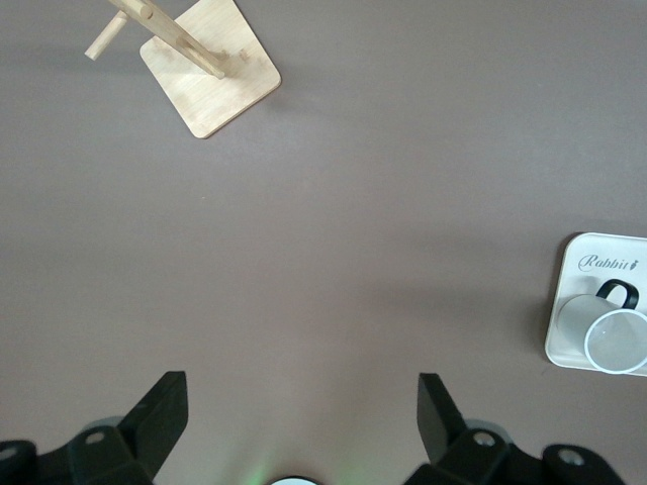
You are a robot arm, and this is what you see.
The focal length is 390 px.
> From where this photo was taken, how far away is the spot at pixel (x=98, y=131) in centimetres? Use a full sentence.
The camera sees the spot at pixel (x=98, y=131) at a depth of 61.8 cm.
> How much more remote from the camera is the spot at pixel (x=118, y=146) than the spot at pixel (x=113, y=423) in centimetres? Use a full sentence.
The depth gap between the spot at pixel (x=113, y=423) and the farther spot at pixel (x=118, y=146) is 50.4 cm.
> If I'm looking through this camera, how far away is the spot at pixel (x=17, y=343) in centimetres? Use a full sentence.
Along the camera's viewing axis, the spot at pixel (x=17, y=343) is 69.0 cm out.
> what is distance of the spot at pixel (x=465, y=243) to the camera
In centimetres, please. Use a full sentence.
The camera sees the spot at pixel (x=465, y=243) at a depth of 61.3 cm.
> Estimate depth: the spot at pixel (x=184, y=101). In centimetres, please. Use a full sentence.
From where the picture was taken, the spot at pixel (x=184, y=101) is about 59.2 cm away.
